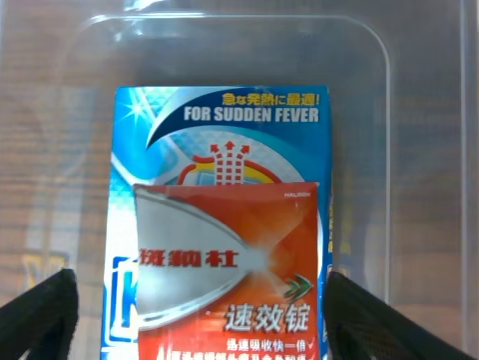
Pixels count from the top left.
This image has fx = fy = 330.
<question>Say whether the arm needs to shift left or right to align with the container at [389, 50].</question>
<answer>The container at [389, 50]? right.</answer>
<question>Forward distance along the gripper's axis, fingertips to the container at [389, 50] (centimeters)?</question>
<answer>12.0 cm forward.</answer>
